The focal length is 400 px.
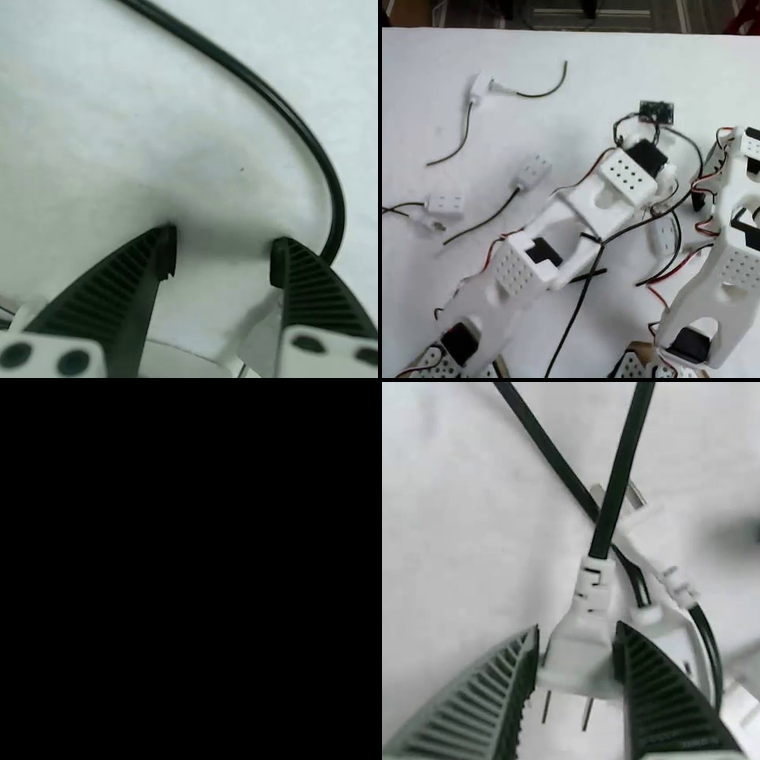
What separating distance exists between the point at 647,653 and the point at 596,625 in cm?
1.7

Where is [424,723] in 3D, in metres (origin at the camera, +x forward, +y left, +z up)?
(0.088, 0.032, -0.033)

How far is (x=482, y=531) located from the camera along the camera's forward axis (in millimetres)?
148

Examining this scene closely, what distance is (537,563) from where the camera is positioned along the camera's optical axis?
0.154m

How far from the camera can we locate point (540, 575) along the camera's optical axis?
6.12 inches

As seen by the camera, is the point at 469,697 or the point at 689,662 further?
the point at 689,662

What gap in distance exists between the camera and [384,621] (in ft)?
0.510

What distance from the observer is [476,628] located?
0.525 ft

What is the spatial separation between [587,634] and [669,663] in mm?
26

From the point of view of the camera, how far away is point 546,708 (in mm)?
177

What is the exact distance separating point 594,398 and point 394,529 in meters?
0.084

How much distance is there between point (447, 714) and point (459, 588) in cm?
6.9

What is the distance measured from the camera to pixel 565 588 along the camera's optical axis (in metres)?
0.159

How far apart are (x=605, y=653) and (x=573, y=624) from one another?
0.043 ft

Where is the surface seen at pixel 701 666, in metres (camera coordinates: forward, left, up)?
(0.180, -0.057, -0.042)

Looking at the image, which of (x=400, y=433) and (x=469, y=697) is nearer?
(x=469, y=697)

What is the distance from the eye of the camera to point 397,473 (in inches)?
5.43

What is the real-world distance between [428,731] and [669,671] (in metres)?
0.060

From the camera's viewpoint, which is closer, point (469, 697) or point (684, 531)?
point (469, 697)

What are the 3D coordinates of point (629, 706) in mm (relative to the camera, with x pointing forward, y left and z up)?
(97, -14, -32)

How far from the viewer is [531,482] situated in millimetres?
143
